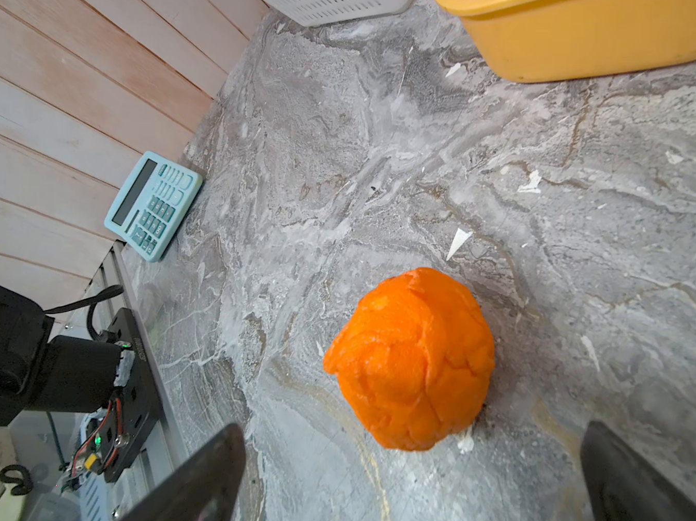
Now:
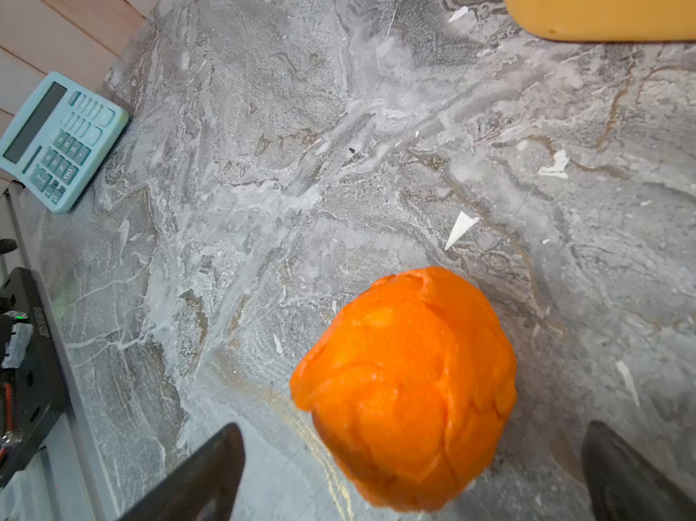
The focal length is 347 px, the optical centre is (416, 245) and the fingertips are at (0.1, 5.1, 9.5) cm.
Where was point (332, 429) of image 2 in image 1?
[349, 382]
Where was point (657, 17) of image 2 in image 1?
[599, 58]
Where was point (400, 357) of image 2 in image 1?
[391, 325]
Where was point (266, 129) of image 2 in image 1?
[307, 178]
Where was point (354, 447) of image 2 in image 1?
[364, 394]
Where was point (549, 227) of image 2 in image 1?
[526, 233]
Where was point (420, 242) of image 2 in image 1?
[427, 256]
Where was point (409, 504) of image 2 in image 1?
[404, 436]
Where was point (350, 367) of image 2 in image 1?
[358, 336]
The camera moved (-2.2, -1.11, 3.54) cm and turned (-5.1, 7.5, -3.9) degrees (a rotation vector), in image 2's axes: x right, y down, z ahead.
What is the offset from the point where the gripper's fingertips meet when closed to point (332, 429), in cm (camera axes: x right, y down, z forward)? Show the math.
Match in image 1: (349, 382)
Lens distortion: small
With the camera's turn undone = (349, 382) rotated by (5.1, -7.5, 3.9) degrees = (295, 345)
Shift in y = 345 - 429 = -84 px
Pixels from centre = 345 - 245 = 100 px
Depth = (focal length * move down - pixels from centre * move ahead) / shift = (347 * (-1.11) - 100 * 3.54) / (-84) = (-385.17 - 354) / (-84) = -739.17 / (-84) = 8.8 cm
Right of the camera ≈ -2.1 cm
Down from the camera ≈ 4.4 cm
From the fingertips = (right, down, depth) - fingertips = (-2.1, 4.4, 8.8) - (0.1, 5.1, 9.5) = (-2.2, -0.7, -0.7) cm
Between the fingers? maybe
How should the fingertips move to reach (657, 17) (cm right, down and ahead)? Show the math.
Match in image 1: (599, 58)
Lens distortion: small
With the camera's turn undone = (599, 58) rotated by (5.1, -7.5, 3.9) degrees = (565, 41)
Shift in x = 565 - 657 = -92 px
Pixels from centre = 565 - 416 = 149 px
Depth = (focal length * move right - pixels from centre * move ahead) / shift = (347 * (-2.2) - 149 * 3.54) / (-92) = (-763.4 - 527.46) / (-92) = -1290.86 / (-92) = 14.0 cm
Right of the camera ≈ 9.8 cm
Down from the camera ≈ -8.6 cm
From the fingertips = (right, down, depth) - fingertips = (9.8, -8.6, 14.0) - (0.1, 5.1, 9.5) = (9.7, -13.7, 4.5) cm
Between the fingers? no
